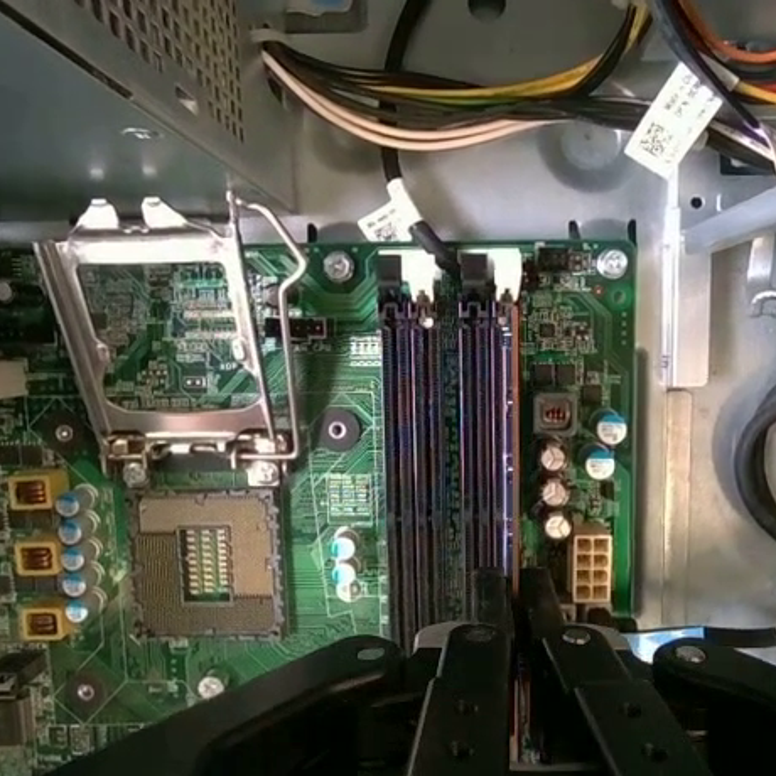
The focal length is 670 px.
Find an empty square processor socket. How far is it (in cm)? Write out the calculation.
Location: (203, 557)
Edges: (134, 567), (279, 562)
Apparent size = √((279 − 134)² + (567 − 562)²) = 145 px
Actual size ≈ 4.0 cm
Depth = focal length × actual size / apparent size = 670 × 4.0 / 145 = 18.5 cm
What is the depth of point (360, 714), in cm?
10.3
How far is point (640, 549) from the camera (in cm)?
19.6
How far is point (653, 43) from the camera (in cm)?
16.4
